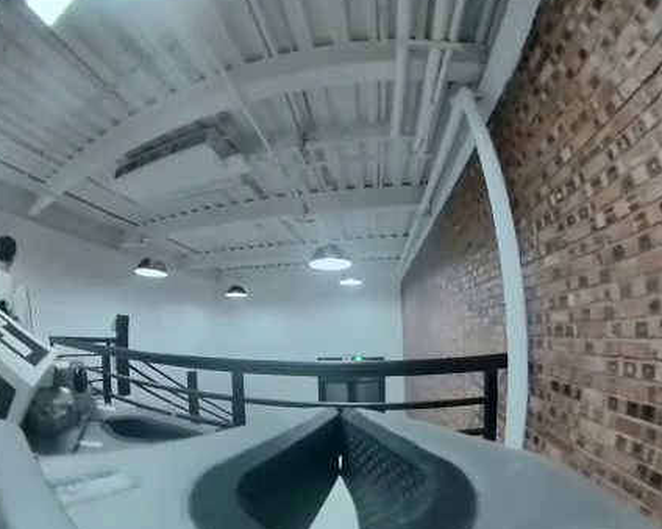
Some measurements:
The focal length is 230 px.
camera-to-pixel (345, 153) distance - 2.48 m
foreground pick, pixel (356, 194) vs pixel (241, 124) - pixel (241, 124)
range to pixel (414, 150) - 1.89 m
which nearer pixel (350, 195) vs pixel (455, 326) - pixel (455, 326)
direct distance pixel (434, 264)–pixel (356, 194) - 1.38 m
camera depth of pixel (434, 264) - 2.81 m
